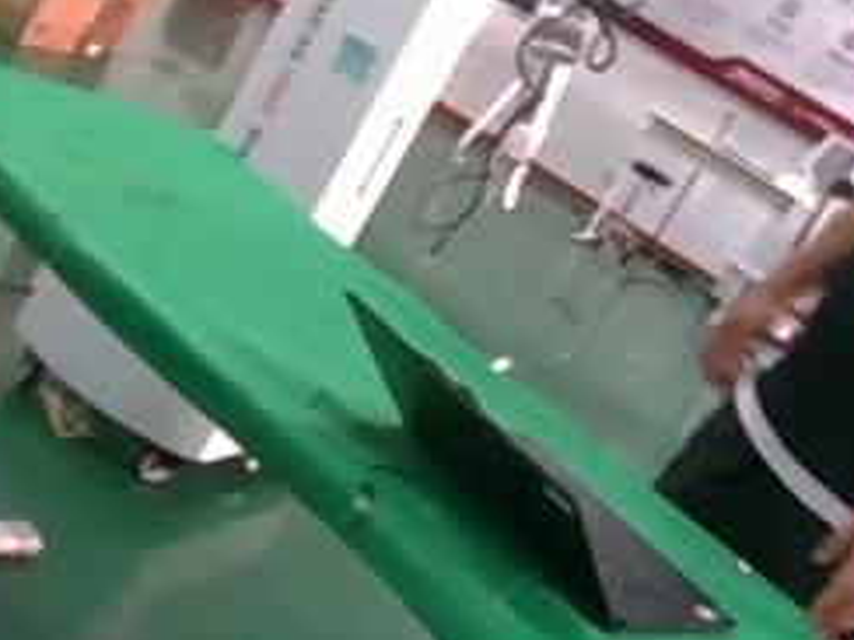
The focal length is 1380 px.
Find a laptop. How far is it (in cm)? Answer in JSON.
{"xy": [561, 522], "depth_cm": 106.9}
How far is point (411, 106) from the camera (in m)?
2.584
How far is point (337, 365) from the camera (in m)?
1.394
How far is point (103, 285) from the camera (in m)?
1.304
